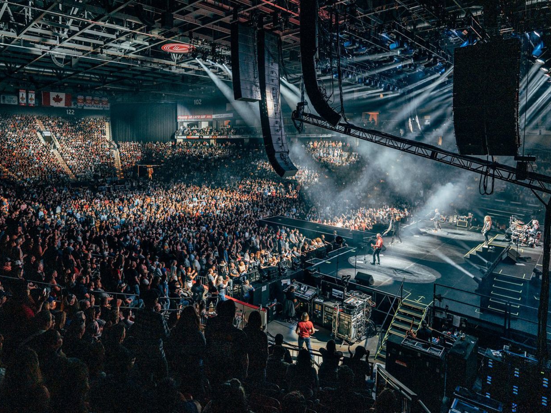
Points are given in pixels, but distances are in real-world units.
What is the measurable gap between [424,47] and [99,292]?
42.2 feet

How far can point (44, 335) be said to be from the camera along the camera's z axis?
2.73 meters

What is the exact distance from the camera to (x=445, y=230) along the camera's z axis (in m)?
20.2

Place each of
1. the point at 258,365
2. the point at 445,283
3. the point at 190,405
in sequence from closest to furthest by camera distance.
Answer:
the point at 190,405, the point at 258,365, the point at 445,283

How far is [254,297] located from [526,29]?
9.16 meters

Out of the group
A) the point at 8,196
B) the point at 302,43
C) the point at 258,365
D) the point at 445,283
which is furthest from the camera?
the point at 8,196

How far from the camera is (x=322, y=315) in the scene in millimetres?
9729

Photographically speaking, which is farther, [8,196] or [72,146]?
[72,146]

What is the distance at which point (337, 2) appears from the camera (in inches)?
330

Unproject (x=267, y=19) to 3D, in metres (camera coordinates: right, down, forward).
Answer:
(-0.26, -5.86, 11.36)

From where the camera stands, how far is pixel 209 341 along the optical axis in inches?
133

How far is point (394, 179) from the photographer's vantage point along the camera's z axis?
26.2 metres

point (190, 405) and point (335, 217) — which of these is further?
point (335, 217)

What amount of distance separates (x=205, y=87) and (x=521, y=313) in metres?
25.5

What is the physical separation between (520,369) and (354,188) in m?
21.2

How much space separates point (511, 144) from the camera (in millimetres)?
5946

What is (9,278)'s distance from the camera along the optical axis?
5493mm

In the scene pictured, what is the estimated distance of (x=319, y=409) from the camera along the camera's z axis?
3.06 meters

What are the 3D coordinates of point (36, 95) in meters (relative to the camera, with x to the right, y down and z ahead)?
(-19.10, -8.92, 27.47)

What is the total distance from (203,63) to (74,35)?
23.1ft

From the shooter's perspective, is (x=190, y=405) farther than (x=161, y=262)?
No

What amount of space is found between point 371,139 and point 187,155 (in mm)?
26480

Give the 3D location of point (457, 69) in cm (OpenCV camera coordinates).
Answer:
(303, -229, 631)
